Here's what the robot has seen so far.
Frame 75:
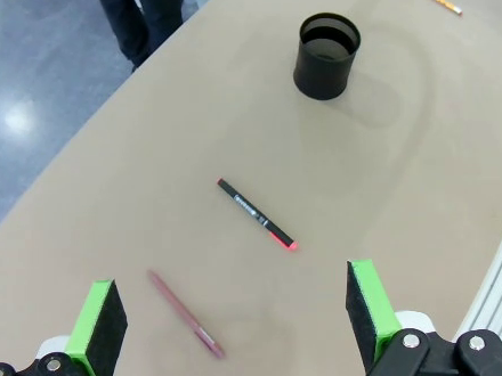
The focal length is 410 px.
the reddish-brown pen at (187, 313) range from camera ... 50 cm
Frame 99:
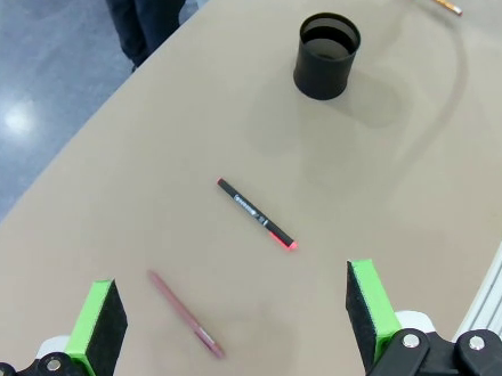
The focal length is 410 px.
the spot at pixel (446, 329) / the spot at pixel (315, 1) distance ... 56 cm
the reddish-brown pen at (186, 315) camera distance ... 50 cm
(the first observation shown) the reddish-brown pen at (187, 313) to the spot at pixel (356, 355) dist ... 22 cm
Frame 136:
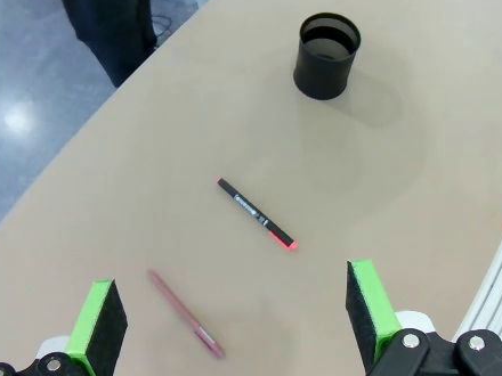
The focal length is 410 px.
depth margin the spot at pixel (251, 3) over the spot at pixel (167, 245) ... 13 cm
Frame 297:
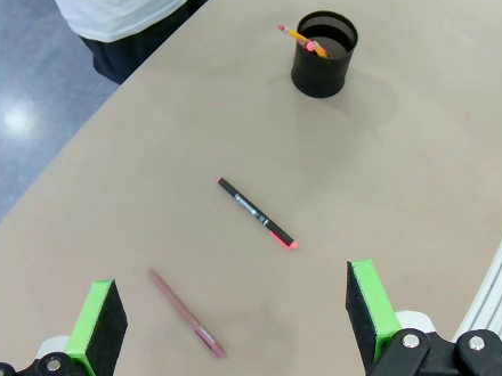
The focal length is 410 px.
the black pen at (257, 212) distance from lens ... 53 cm
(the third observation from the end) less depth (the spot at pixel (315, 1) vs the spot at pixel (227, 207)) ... The spot at pixel (227, 207)
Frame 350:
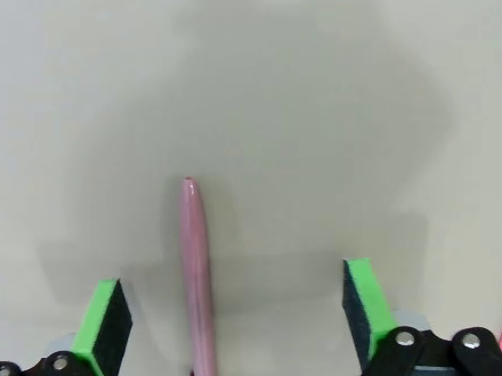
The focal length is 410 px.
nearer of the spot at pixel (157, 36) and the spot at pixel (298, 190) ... The spot at pixel (157, 36)
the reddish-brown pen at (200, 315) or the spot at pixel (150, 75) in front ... The spot at pixel (150, 75)
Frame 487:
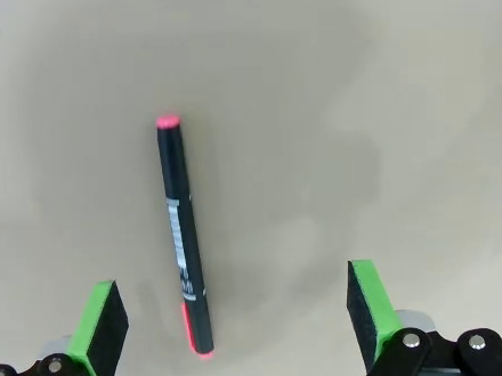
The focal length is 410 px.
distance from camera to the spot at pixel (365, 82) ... 16 cm
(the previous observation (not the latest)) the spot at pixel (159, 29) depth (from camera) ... 12 cm
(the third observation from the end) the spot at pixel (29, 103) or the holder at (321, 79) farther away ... The spot at pixel (29, 103)
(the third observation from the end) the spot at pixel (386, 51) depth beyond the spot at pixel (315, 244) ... 10 cm
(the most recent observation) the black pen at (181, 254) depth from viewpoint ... 18 cm
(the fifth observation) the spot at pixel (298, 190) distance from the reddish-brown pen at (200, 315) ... 6 cm
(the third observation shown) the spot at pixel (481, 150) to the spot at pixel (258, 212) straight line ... 35 cm
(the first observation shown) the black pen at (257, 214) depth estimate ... 53 cm
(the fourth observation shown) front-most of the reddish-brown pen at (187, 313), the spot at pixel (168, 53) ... The reddish-brown pen at (187, 313)
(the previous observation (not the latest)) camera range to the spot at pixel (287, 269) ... 15 cm
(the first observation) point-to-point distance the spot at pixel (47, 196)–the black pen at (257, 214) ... 30 cm
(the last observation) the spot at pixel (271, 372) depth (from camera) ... 24 cm
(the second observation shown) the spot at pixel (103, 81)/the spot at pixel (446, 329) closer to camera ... The spot at pixel (446, 329)
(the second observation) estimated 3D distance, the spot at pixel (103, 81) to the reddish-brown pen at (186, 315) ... 148 cm
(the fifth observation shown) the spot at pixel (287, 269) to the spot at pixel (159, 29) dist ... 10 cm
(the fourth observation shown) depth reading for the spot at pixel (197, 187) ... 55 cm
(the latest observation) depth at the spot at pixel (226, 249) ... 19 cm
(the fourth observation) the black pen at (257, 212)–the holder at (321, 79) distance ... 20 cm
